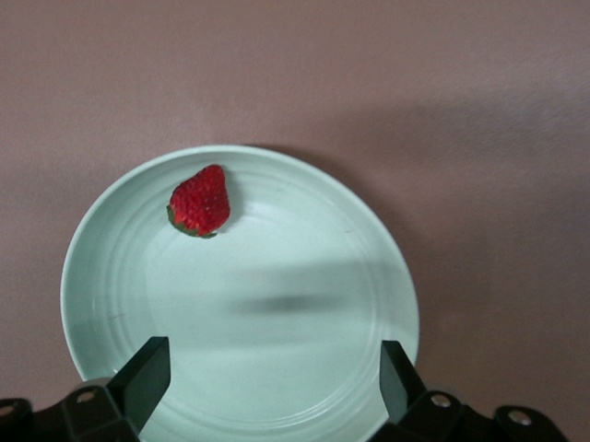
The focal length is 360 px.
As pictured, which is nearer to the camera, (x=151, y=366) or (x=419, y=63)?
(x=151, y=366)

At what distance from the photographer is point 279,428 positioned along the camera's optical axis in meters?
0.226

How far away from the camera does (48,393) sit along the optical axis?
0.248m

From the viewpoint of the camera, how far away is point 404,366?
12.7cm

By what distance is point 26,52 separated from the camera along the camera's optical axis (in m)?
0.199

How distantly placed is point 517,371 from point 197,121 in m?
0.240

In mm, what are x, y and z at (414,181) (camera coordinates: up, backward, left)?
(24, -196, -64)

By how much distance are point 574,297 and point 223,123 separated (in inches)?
8.75

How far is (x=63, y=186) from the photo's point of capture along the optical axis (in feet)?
0.702

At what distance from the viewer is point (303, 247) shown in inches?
8.00

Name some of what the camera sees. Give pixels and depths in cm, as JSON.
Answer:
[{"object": "pale green plate", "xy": [387, 276], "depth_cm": 18.7}]

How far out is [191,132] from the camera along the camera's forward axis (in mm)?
200

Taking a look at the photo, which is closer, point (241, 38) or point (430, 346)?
point (241, 38)

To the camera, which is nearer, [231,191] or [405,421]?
[405,421]

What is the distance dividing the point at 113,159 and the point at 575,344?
0.957ft

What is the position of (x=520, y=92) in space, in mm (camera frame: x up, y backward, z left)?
(68, -182, -114)

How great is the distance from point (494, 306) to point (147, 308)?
0.684ft

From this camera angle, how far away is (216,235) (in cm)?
20.5
